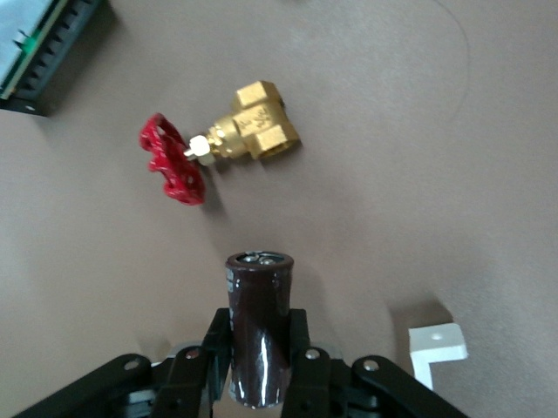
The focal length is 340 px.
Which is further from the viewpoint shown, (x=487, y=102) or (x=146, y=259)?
(x=146, y=259)

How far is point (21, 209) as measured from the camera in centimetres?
25.1

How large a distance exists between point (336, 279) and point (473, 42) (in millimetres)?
139

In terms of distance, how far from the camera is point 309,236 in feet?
0.64

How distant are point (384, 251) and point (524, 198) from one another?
72 millimetres

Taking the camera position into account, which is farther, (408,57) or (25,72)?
(25,72)

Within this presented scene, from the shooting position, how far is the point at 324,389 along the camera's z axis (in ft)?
0.31

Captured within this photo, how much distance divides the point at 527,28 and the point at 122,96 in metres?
0.23

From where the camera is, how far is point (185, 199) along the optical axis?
18.1 cm

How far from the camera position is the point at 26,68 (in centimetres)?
19.7

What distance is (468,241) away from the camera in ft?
0.57

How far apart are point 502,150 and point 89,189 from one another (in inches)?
9.91

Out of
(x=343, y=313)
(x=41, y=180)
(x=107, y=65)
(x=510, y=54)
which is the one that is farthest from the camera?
(x=41, y=180)

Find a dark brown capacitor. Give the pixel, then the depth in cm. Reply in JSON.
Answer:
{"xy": [257, 335], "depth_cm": 13.6}

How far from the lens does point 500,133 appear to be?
16.4cm

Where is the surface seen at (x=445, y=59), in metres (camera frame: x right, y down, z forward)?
(0.081, -0.076, 0.166)

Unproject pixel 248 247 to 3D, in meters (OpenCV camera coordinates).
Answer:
(-0.020, 0.021, 0.206)

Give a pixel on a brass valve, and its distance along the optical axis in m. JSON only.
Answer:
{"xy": [235, 139], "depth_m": 0.173}

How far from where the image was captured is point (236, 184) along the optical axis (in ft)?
0.67
